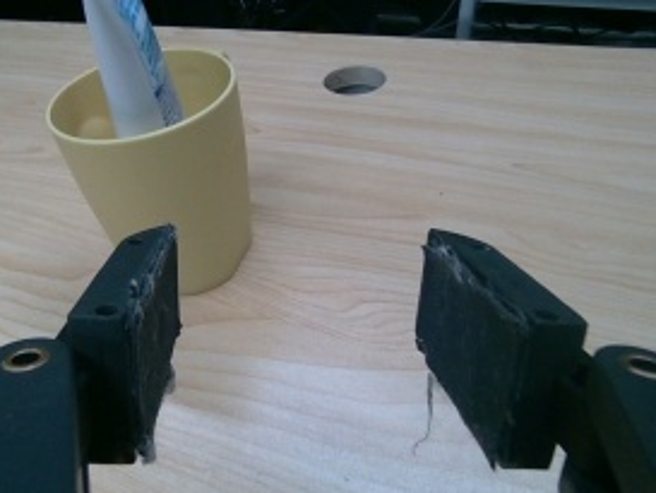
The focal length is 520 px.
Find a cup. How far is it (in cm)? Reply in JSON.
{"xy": [162, 176], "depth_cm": 21.6}
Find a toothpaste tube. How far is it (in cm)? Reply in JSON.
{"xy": [145, 109], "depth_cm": 20.6}
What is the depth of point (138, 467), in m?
0.213
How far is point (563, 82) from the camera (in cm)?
37.6
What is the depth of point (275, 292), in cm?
27.0
